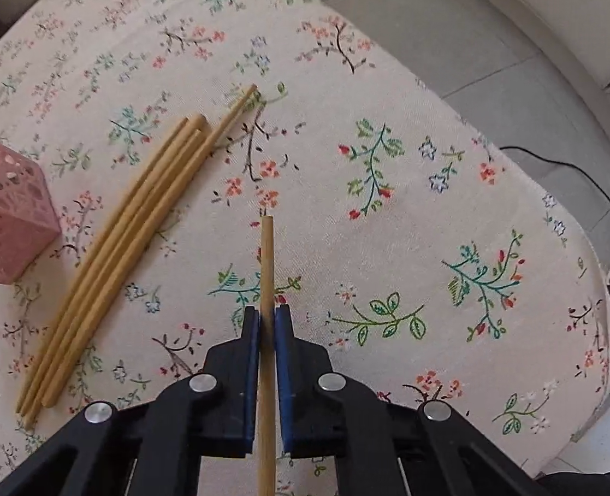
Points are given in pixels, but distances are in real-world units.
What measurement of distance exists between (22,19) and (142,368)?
0.450 meters

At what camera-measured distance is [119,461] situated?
53 mm

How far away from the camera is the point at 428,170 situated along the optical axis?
16.0 cm

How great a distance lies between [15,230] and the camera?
5.67 inches

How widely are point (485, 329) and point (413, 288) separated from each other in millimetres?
43

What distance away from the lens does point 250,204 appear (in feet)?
0.547

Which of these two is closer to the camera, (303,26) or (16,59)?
(303,26)

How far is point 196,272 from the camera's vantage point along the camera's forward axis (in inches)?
6.41

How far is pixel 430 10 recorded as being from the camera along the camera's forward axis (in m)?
0.489

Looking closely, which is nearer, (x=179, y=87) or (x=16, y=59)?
(x=179, y=87)

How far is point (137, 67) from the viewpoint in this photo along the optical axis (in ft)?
0.647

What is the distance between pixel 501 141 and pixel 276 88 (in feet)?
1.336

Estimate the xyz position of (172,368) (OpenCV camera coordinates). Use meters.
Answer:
(-0.066, 0.062, 0.154)

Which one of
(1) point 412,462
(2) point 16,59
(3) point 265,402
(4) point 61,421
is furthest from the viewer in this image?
(2) point 16,59

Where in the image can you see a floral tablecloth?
(383,181)

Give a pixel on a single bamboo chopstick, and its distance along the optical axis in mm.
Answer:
[266,268], 138 mm

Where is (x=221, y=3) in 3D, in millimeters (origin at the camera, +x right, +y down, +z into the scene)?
(-58, -186, 201)

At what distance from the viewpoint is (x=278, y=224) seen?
16.3 cm

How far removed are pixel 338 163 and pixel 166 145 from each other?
0.314ft
